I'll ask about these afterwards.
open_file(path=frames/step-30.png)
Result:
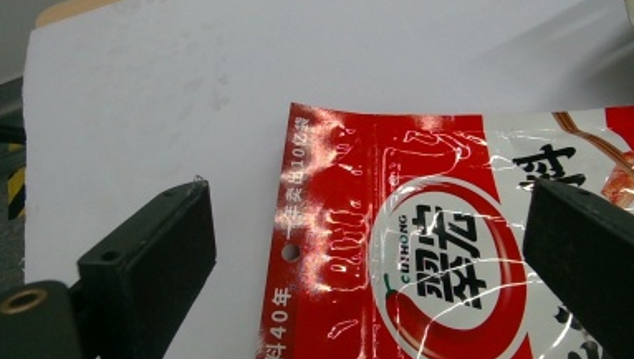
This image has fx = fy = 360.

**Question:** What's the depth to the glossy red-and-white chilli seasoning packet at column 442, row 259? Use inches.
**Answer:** 5.9 inches

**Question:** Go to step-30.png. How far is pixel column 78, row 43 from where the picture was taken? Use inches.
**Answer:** 11.4 inches

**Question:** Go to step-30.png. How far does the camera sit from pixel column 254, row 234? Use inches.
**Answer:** 6.9 inches

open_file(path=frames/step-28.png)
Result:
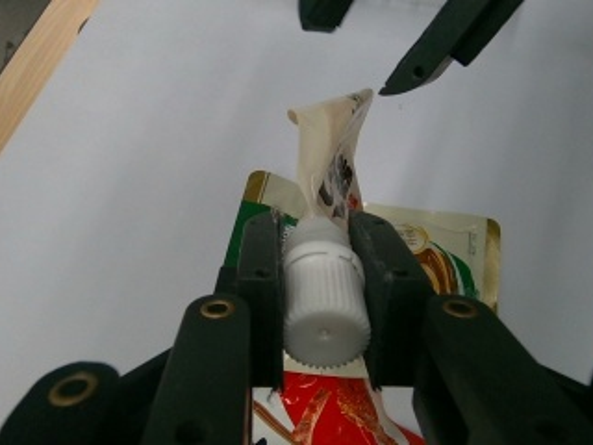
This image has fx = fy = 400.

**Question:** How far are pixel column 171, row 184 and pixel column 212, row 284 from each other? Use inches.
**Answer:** 3.6 inches

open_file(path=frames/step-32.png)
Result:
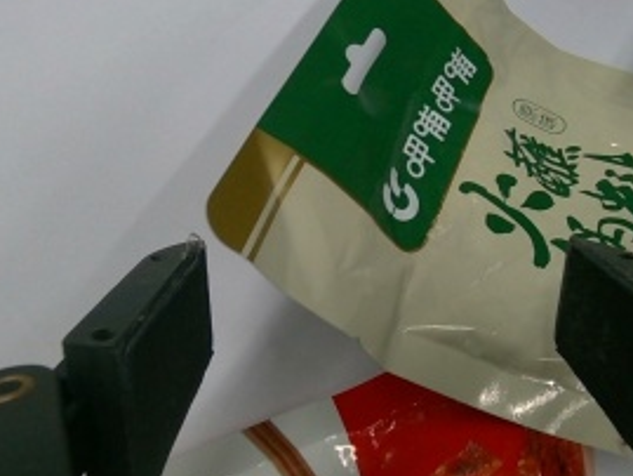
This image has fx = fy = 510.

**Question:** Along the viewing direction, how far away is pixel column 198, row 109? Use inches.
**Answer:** 6.6 inches

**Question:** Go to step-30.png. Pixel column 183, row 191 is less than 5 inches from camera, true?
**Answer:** yes

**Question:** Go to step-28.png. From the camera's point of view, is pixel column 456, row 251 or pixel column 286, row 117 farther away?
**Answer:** pixel column 286, row 117

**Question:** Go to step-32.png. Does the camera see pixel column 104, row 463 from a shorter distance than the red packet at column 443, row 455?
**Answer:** yes

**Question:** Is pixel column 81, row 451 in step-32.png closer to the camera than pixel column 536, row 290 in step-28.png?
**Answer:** yes

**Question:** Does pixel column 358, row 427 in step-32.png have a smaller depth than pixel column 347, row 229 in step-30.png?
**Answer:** yes

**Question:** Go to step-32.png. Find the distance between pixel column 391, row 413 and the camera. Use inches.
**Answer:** 4.7 inches

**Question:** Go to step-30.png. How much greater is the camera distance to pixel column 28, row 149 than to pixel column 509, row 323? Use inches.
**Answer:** 3.8 inches

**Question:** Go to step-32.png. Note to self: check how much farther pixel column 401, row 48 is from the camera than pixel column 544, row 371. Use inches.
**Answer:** 0.9 inches

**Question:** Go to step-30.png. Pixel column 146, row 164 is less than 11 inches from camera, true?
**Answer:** yes

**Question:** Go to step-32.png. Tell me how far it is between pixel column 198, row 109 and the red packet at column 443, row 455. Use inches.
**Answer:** 4.9 inches

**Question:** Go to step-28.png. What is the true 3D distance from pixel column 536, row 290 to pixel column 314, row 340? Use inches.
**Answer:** 9.2 inches

